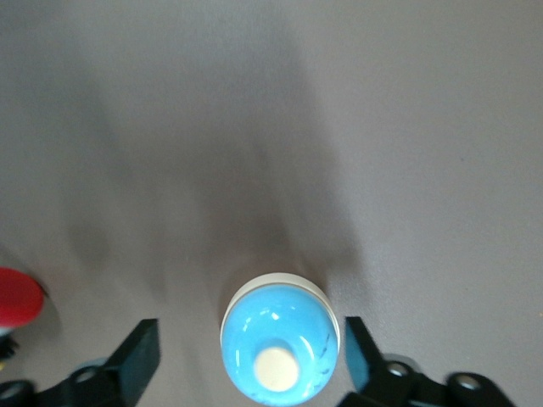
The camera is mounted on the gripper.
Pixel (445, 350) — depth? 185 mm
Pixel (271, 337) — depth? 142 mm
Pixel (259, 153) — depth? 182 mm
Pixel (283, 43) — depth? 179 mm
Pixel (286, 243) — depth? 184 mm
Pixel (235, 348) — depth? 146 mm
